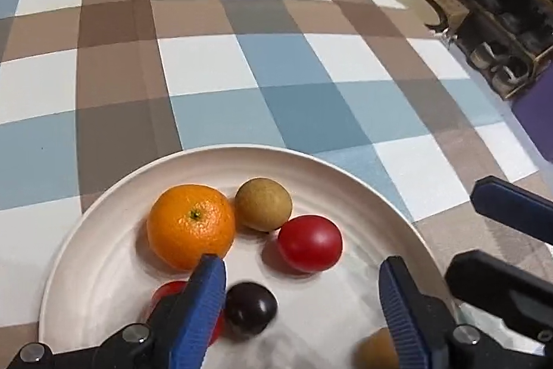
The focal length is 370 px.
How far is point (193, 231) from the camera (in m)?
0.15
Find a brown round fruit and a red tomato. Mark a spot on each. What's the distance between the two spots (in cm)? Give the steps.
Brown round fruit: at (263, 204), depth ≈ 17.6 cm
Red tomato: at (311, 244), depth ≈ 17.1 cm
Difference across the image ≈ 3.0 cm
Depth difference = 17.6 - 17.1 = 0.5 cm
Straight-line distance = √(difference across the image² + depth difference²) = √(3.0² + 0.5²) = 3.0 cm
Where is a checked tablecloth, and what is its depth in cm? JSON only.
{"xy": [16, 104], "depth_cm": 18.8}
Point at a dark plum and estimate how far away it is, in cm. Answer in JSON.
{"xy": [251, 310], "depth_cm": 14.5}
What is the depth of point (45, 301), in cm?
11.6
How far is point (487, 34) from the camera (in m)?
1.35
